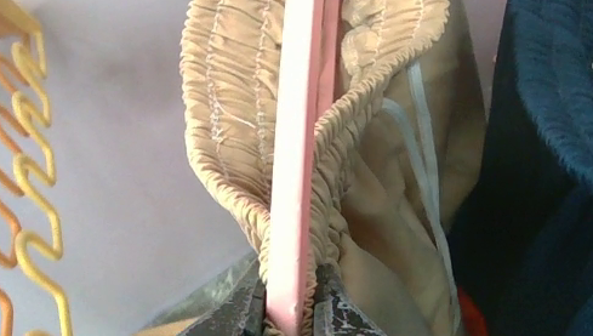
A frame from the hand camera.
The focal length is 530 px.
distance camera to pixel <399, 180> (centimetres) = 19
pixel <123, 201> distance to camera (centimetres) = 52
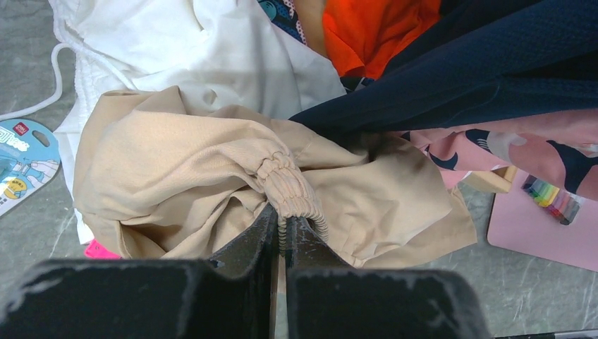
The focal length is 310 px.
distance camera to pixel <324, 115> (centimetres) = 24
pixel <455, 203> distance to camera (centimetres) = 45
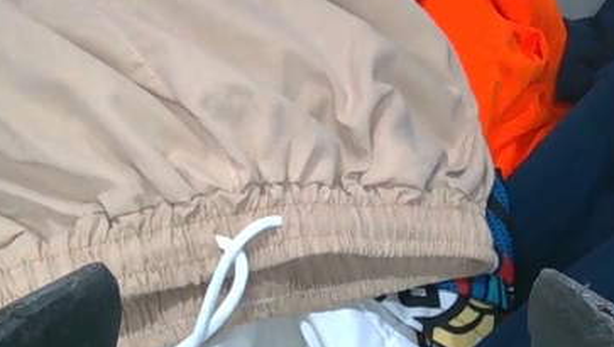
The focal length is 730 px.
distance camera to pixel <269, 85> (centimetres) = 36
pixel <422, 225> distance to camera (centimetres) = 37
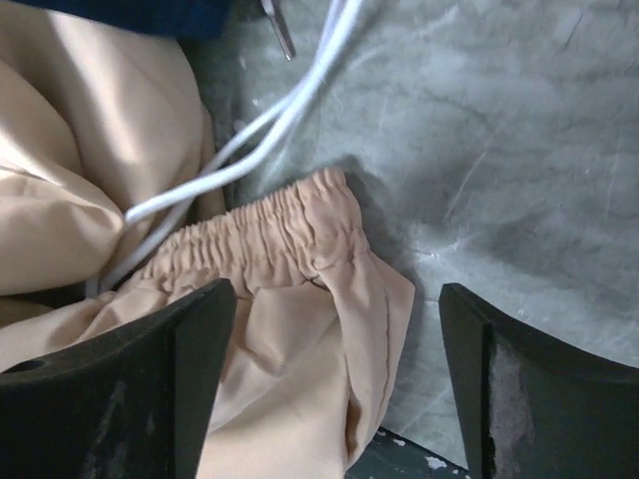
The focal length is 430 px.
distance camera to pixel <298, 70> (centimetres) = 19
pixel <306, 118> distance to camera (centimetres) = 19
